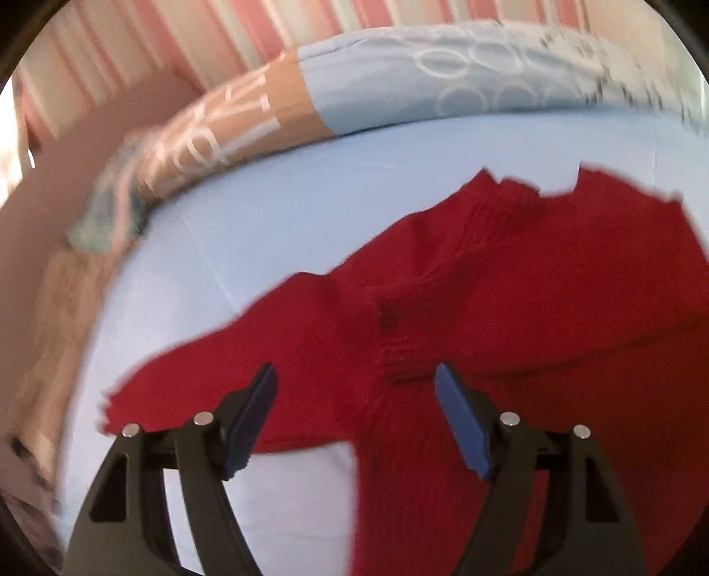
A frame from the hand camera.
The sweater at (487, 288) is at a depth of 19cm.
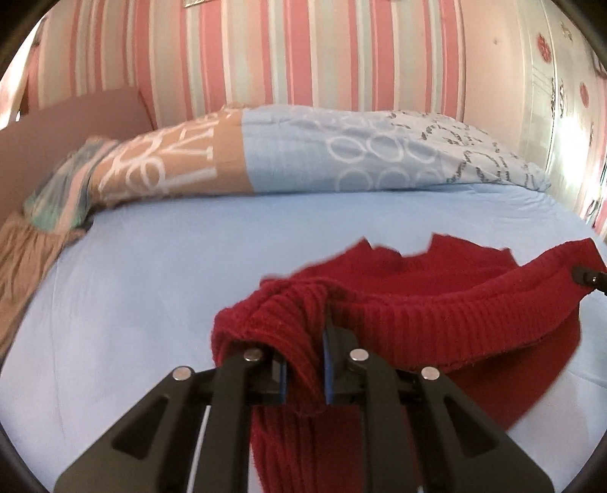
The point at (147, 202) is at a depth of 57cm.
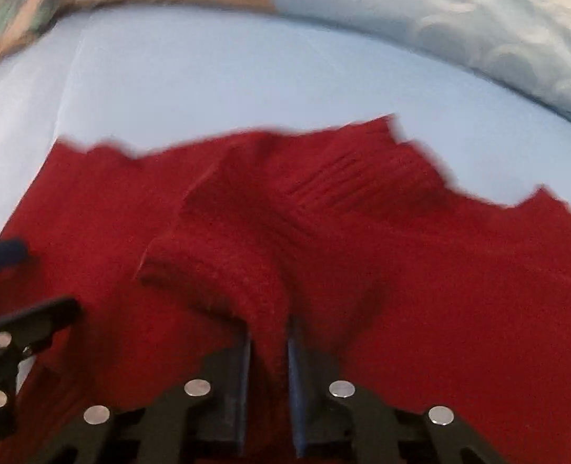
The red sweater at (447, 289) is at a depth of 15cm.
